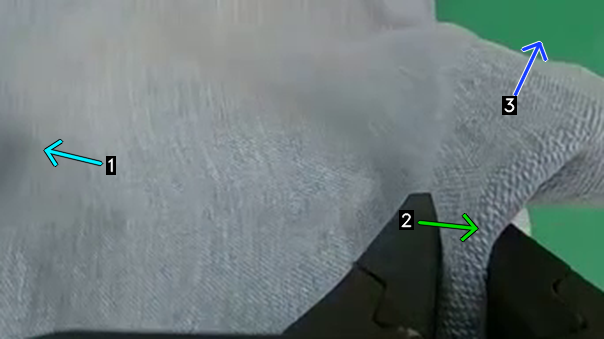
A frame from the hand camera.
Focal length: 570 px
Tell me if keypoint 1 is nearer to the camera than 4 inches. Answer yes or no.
no
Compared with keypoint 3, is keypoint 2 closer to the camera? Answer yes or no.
yes
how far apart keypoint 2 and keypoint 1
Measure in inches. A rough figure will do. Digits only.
7
